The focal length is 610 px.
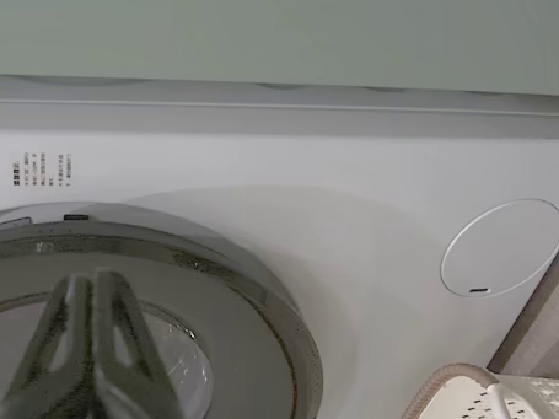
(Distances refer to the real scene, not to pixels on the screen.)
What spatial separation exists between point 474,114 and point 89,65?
32.3cm

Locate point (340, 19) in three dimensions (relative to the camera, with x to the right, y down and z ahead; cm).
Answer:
(4.0, -13.2, 44.5)

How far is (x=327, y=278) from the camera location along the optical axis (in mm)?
581

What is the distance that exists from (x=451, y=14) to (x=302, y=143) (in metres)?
0.134

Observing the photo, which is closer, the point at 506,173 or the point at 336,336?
the point at 506,173

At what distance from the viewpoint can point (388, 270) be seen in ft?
1.962

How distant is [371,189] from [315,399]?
221 mm

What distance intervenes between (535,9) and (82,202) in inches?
13.98

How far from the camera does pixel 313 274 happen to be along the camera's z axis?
574 millimetres

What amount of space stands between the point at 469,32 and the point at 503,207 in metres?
0.173

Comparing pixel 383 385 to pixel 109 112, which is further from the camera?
pixel 383 385

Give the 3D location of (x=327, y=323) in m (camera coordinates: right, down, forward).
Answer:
(0.041, 0.110, 0.619)

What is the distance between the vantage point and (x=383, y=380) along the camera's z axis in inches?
27.48

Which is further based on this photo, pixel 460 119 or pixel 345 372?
pixel 345 372

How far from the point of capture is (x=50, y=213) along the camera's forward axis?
1.479 ft

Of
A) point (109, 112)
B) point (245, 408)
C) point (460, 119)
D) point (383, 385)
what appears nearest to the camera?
point (109, 112)

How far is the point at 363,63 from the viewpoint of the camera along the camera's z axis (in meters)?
0.471

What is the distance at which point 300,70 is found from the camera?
1.501 ft

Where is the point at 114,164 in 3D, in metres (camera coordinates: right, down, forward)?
(-0.122, -0.033, 0.442)

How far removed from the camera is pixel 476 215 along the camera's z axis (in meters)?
0.590

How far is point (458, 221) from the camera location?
0.587m

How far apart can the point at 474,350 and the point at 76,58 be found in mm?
516

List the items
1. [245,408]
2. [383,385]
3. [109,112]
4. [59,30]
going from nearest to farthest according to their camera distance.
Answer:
[59,30] → [109,112] → [245,408] → [383,385]
